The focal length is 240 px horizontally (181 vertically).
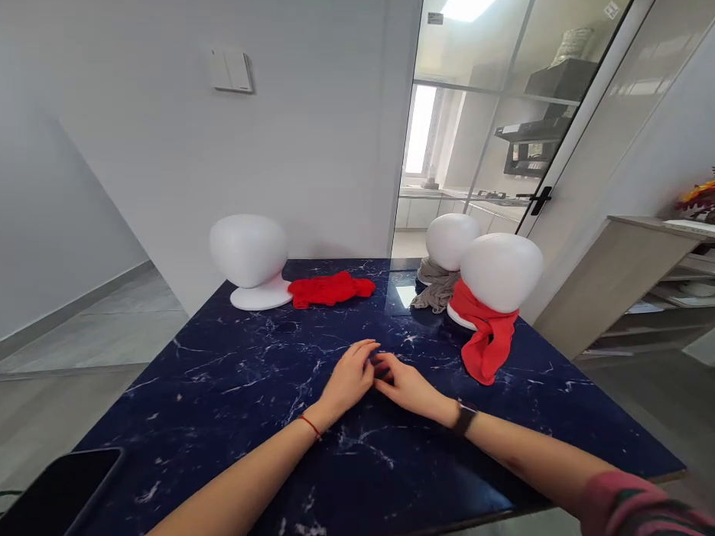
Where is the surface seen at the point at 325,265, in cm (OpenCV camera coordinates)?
(-11.1, -1.4, 86.5)

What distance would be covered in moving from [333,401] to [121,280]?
275.0cm

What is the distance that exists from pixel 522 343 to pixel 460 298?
0.188m

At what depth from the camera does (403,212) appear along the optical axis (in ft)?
10.335

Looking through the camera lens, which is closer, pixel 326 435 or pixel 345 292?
pixel 326 435

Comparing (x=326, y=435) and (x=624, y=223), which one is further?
(x=624, y=223)

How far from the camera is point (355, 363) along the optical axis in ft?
1.217

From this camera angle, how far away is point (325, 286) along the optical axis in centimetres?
67.2

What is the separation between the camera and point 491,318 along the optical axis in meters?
0.477

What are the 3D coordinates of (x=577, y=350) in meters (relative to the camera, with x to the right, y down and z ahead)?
(1.216, 0.605, 1.173)

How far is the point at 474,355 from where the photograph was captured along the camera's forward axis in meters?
0.456

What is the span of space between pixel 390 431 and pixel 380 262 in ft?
2.104

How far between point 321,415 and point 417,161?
12.061 feet

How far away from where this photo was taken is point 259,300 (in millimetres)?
641

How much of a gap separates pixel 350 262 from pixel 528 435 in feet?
2.381

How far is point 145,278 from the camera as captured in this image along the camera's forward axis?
7.189ft

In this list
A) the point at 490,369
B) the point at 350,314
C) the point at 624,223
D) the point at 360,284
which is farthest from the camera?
the point at 624,223

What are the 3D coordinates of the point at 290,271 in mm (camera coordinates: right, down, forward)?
(-220, 17, 833)

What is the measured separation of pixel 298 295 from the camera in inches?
25.64

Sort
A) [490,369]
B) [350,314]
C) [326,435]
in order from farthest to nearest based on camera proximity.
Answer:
[350,314] → [490,369] → [326,435]

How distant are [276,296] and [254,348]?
0.596ft

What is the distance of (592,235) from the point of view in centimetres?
95.0

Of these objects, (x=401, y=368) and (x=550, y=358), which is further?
(x=550, y=358)
